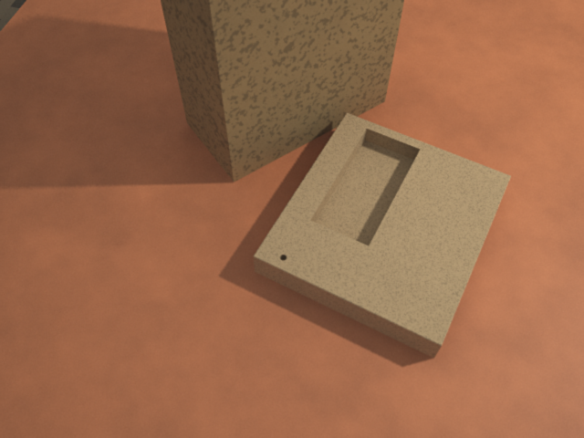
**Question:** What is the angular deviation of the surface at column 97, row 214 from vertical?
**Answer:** 90 deg

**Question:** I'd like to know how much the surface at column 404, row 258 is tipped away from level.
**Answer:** 0 deg

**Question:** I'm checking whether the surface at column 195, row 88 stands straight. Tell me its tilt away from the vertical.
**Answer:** 0 deg

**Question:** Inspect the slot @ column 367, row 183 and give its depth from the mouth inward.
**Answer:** 0.015 meters

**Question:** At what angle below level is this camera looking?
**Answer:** 57 deg

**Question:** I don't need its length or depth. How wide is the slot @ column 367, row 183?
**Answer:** 0.048 meters

